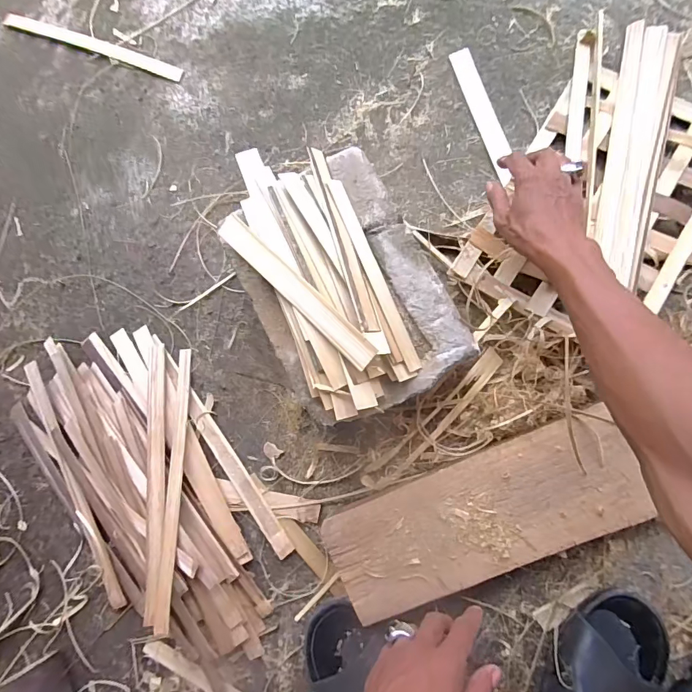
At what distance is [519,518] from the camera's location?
0.451 m

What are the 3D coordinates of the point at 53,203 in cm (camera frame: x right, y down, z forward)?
(-44.8, -21.7, 63.5)

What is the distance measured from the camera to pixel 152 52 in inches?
25.51

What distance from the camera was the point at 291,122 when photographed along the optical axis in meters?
0.608

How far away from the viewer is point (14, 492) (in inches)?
22.87

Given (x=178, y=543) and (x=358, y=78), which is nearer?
(x=178, y=543)

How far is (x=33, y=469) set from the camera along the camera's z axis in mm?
585

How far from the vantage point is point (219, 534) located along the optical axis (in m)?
0.518

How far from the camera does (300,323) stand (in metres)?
0.433

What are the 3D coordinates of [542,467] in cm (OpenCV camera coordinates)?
(21.5, 13.3, 45.6)

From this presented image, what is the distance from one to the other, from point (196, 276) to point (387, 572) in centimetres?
45.7

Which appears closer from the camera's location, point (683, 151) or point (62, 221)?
point (683, 151)

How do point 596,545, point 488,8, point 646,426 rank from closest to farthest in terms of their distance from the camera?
point 646,426 → point 596,545 → point 488,8

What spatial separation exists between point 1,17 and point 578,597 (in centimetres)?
119.4

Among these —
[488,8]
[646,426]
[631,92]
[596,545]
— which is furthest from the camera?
[488,8]

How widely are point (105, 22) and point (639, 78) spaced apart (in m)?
0.787

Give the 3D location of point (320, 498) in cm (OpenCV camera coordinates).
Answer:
(-3.2, 19.7, 53.3)

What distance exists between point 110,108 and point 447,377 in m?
0.648

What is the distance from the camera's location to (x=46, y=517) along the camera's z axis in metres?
0.572

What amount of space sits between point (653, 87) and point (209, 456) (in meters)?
0.735

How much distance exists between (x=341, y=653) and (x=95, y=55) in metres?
0.922

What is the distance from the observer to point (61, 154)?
64.0 cm

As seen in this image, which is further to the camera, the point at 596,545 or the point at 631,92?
the point at 631,92
